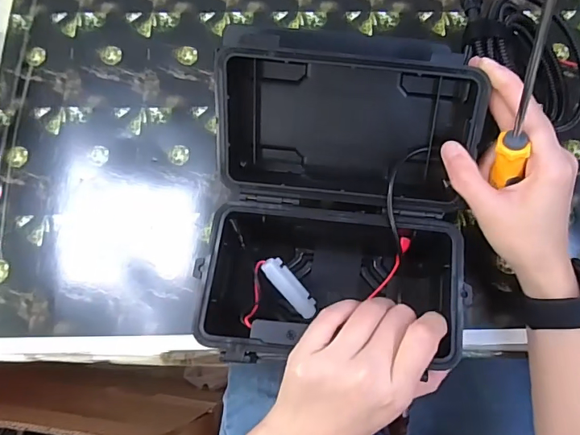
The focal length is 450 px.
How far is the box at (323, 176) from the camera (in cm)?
33.0
